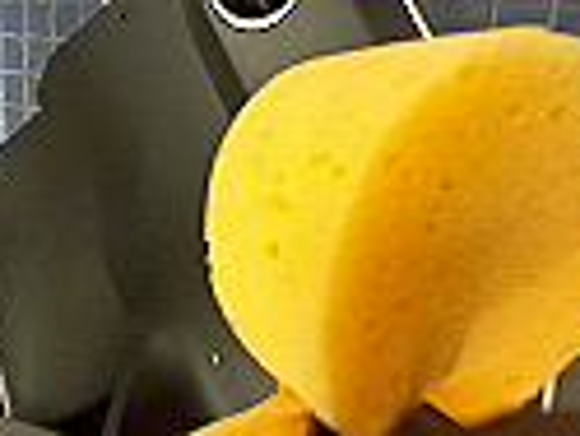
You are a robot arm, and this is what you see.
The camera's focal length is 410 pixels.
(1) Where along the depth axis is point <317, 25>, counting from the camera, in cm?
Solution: 19.6
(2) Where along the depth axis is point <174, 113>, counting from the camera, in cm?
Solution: 23.9
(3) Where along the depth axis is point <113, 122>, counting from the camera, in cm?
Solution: 25.7
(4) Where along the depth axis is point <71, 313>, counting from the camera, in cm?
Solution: 31.9
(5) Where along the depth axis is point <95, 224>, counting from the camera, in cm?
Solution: 27.3
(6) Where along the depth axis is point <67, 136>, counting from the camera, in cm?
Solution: 27.5
